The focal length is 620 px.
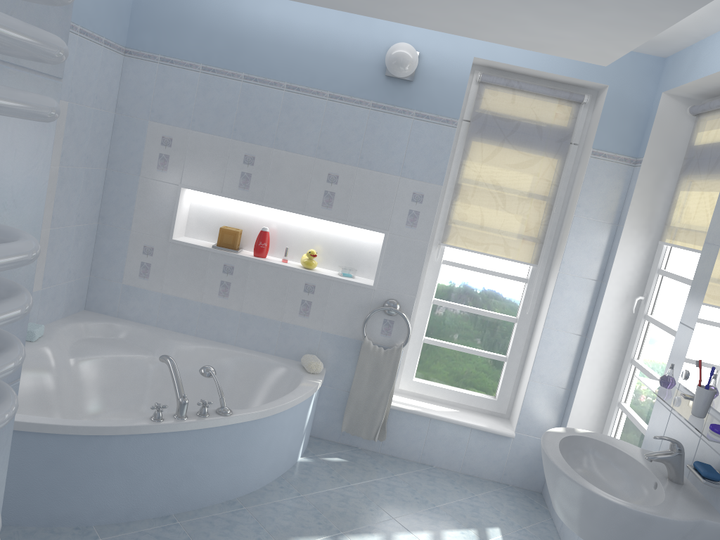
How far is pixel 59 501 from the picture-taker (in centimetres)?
249

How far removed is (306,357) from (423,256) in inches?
35.8

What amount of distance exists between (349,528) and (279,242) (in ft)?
5.74

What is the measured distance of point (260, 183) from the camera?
3673 millimetres

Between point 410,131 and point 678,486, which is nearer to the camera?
point 678,486

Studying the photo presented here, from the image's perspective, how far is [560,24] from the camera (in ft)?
8.36

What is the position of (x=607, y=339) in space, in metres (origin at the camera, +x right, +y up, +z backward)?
(1.40, -0.39, -3.52)

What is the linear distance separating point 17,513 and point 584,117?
3.45m

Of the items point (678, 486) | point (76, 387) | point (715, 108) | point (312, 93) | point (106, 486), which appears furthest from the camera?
point (312, 93)

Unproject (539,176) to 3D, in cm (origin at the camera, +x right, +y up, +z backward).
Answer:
(107, 56, -370)

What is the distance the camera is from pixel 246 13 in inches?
140

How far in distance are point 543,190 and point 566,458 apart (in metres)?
1.81

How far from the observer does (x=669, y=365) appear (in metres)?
2.53

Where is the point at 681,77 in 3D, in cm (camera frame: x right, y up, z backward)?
(160, 96, -311)

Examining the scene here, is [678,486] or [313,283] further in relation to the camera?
[313,283]

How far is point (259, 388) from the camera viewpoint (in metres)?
3.69

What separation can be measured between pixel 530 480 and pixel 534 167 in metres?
1.88

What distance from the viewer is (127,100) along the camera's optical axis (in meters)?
3.68

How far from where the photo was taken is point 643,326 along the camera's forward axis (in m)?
3.38

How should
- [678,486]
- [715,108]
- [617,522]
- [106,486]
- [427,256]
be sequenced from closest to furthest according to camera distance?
[617,522], [678,486], [106,486], [715,108], [427,256]

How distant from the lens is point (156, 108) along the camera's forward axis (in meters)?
3.67

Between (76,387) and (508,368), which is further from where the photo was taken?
(508,368)

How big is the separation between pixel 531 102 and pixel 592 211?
73 centimetres
